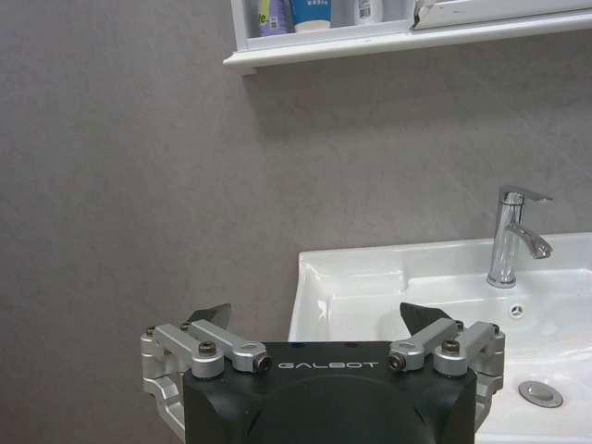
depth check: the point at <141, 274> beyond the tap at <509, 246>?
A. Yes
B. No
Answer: A
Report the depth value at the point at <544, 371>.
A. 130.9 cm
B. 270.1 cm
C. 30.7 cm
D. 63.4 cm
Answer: D
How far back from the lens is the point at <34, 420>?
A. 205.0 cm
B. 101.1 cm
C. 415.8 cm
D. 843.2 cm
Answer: B
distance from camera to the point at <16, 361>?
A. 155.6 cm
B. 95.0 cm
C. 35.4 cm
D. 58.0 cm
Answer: B
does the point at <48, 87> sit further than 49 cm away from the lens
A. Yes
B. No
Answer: A
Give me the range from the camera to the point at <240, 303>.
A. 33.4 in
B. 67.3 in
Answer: A
